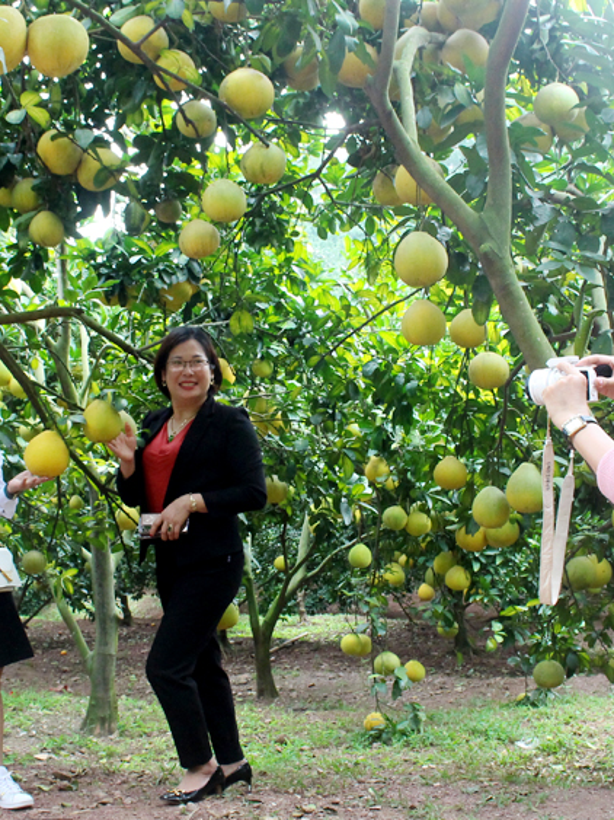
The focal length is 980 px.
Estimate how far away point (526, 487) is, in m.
2.793
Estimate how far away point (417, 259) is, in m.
2.377
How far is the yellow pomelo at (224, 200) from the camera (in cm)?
278.3
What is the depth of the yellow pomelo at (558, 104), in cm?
245.7
